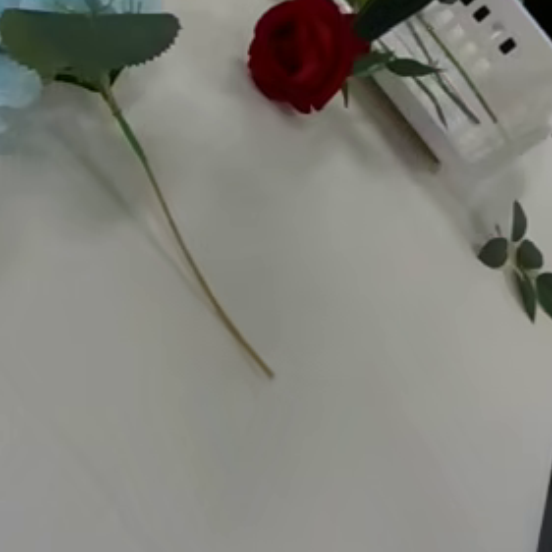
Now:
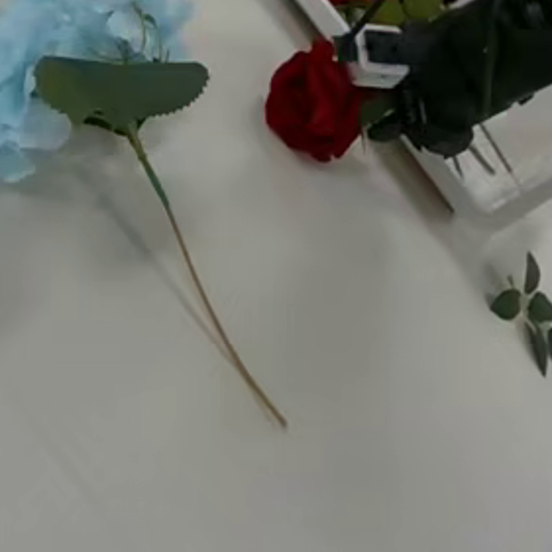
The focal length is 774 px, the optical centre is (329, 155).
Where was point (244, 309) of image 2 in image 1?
[227, 263]
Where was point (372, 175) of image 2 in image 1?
[355, 127]
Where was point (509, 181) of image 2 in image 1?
[494, 130]
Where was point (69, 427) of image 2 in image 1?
[51, 384]
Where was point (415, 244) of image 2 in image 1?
[400, 195]
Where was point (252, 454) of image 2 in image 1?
[239, 406]
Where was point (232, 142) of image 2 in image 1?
[211, 97]
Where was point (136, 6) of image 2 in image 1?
out of view
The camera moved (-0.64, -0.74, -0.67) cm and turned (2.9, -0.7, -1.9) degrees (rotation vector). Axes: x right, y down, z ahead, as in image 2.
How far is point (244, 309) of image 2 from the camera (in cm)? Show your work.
In image 1: (227, 263)
Lens distortion: small
With the camera's turn undone = (227, 263) rotated by (-2.9, 0.7, 1.9) degrees = (232, 300)
Parallax in x = 232 − 244 = -12 px
Pixels from centre = 232 − 329 = -97 px
Depth = (focal length × move right − pixels from centre × move ahead) ÷ parallax = (774 × (-0.64) − (-97) × (-0.67)) ÷ (-12) = (-495.36 − 64.99) ÷ (-12) = -560.35 ÷ (-12) = 46.7 cm
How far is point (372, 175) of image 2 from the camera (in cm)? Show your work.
In image 1: (355, 127)
Lens distortion: small
With the camera's turn undone = (355, 127) rotated by (-2.9, 0.7, 1.9) degrees = (365, 167)
Parallax in y = 167 − 175 = -8 px, too small to triangulate
Depth ≈ 69.9 cm
